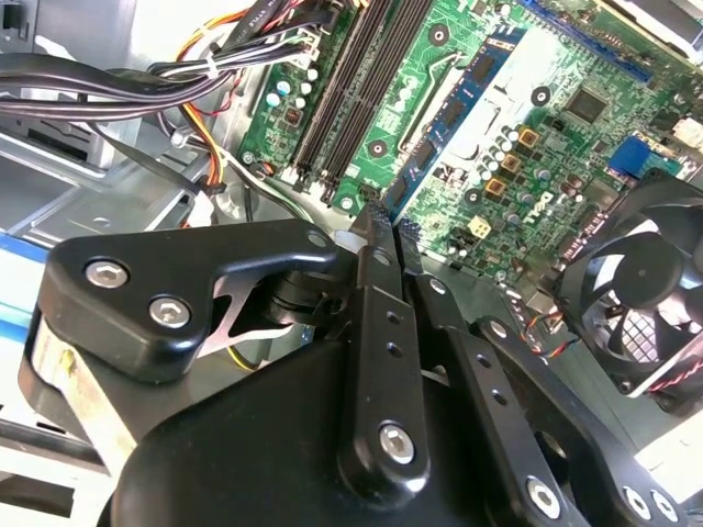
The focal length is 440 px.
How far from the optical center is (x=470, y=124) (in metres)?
0.27

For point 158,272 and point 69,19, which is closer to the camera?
point 158,272

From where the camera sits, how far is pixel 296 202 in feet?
1.01

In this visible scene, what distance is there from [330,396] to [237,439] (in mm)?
19

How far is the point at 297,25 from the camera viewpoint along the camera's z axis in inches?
8.00

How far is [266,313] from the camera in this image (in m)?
0.11

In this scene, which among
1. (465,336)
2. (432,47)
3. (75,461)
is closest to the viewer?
(465,336)

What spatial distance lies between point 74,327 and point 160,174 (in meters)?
0.16

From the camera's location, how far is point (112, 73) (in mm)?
186

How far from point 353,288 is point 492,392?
0.139 feet

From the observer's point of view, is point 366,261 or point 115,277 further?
point 366,261

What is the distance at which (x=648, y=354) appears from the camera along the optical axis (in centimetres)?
20.4

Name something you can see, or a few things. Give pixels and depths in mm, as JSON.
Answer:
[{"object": "fan", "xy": [643, 298], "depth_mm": 216}]

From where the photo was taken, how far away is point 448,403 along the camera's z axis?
3.38 inches

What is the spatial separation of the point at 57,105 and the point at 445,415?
0.20 m

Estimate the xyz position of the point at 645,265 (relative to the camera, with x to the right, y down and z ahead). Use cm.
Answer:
(15.1, 0.2, 22.0)

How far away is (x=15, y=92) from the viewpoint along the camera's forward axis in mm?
173

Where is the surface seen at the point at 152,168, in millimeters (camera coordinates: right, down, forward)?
(-96, -45, 211)
